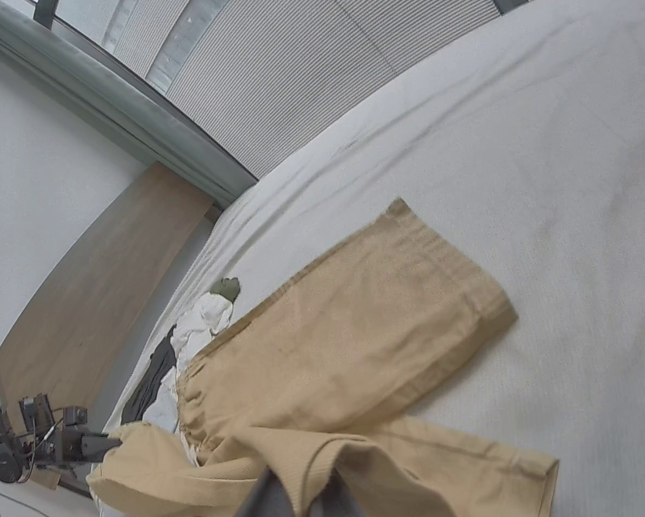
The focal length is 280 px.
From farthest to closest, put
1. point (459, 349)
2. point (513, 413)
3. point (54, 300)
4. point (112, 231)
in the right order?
point (112, 231), point (54, 300), point (459, 349), point (513, 413)

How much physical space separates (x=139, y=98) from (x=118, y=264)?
790mm

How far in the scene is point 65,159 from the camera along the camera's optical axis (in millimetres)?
1023

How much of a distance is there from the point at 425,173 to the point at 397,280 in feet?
0.597

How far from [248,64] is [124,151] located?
32.00 inches

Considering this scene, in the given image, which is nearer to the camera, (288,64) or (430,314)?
(430,314)

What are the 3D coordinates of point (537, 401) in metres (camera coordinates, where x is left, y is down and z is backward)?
(-0.130, 0.078, -0.129)

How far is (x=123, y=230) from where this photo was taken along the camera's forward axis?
106.9 centimetres

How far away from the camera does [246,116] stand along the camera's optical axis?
1.292 meters

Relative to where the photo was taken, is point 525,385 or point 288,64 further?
point 288,64

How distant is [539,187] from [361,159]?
0.384m

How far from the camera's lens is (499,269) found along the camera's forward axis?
0.209 m

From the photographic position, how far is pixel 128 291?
97.8 centimetres

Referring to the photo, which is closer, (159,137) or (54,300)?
(54,300)

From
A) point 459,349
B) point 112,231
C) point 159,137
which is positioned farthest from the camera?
point 159,137

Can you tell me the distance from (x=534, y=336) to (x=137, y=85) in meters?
1.697

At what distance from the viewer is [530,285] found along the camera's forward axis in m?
0.181

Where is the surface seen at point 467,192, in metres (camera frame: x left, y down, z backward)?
(-0.161, -0.076, -0.297)

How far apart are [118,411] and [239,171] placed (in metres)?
1.186

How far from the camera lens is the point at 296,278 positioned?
0.423 meters

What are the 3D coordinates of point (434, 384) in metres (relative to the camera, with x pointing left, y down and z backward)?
(-0.081, 0.085, -0.177)

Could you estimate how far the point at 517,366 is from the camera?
152 millimetres

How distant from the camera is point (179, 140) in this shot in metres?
1.229
